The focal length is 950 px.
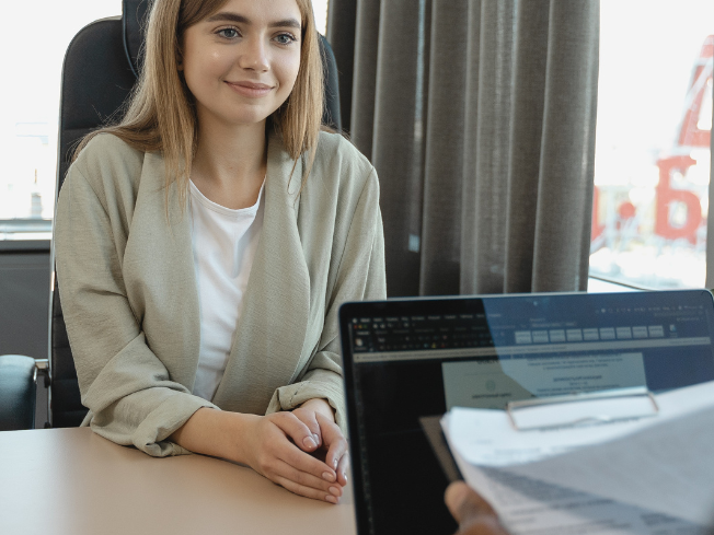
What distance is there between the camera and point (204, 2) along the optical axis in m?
1.51

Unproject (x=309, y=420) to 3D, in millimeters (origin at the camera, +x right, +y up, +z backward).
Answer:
(-57, -188, -1176)

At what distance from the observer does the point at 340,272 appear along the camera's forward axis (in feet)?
5.06

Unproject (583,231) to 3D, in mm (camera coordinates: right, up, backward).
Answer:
(437, 70, -1811)

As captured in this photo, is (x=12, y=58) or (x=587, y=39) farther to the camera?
(x=12, y=58)

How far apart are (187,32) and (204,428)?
67 cm

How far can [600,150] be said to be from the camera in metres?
2.10

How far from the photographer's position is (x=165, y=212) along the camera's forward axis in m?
1.45

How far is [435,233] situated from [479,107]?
0.37 meters

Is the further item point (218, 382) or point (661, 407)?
point (218, 382)

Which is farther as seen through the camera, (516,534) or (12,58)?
(12,58)

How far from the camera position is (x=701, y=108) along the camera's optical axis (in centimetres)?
181

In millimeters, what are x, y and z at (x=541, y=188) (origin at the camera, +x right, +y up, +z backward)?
(357, 152, -1818)

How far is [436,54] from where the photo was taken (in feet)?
7.56

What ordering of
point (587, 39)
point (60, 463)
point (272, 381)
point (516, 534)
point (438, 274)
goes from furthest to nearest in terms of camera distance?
point (438, 274) → point (587, 39) → point (272, 381) → point (60, 463) → point (516, 534)

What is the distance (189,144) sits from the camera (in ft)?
4.98

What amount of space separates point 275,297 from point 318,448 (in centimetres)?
38

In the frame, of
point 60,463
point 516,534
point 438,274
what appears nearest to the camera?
point 516,534

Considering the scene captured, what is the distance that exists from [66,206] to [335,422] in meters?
0.53

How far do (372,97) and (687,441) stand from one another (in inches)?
91.8

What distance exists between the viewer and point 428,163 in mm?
2333

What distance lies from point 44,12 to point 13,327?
943 millimetres

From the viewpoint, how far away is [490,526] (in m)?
0.51
